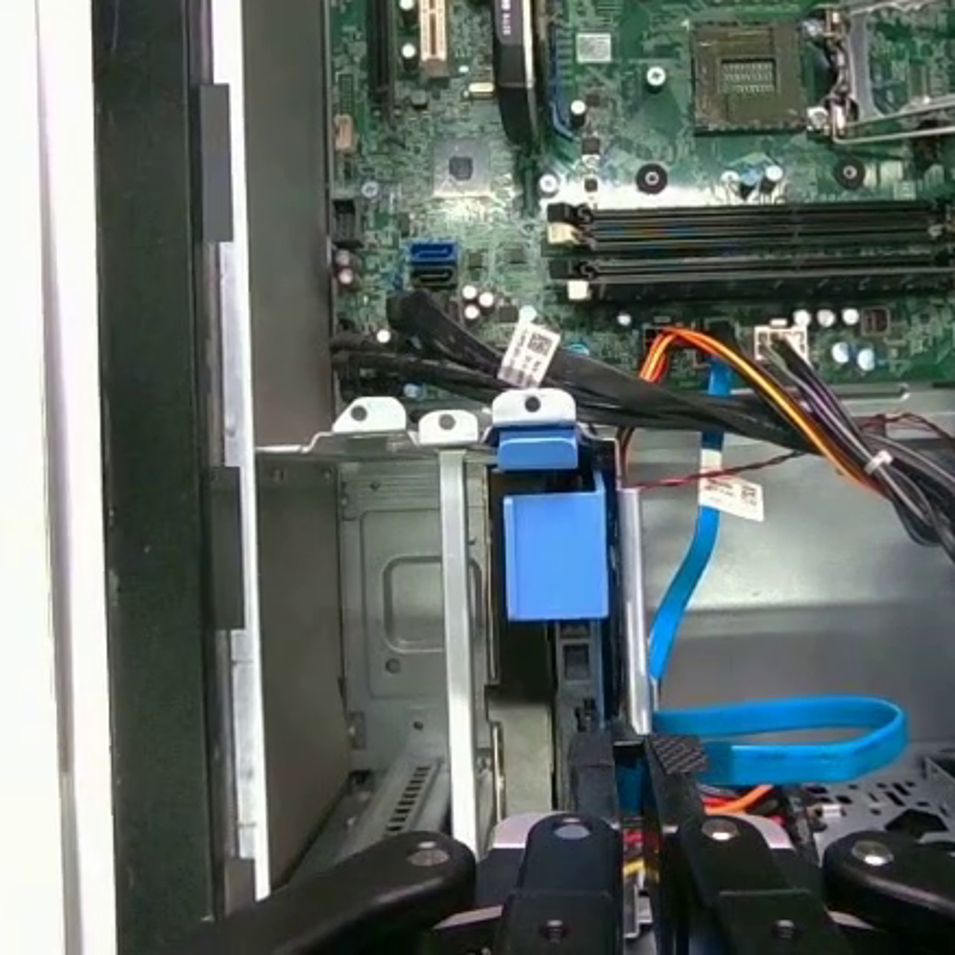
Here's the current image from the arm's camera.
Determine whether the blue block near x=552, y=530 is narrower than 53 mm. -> Yes
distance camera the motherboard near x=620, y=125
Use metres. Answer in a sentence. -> The motherboard near x=620, y=125 has a depth from the camera of 0.328 m.
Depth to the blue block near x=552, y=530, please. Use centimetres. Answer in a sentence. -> Seen from the camera, the blue block near x=552, y=530 lies at a depth of 18.1 cm.
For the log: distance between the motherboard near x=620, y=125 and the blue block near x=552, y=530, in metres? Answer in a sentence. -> In the real scene, the motherboard near x=620, y=125 and the blue block near x=552, y=530 are separated by 0.204 m, point to point.
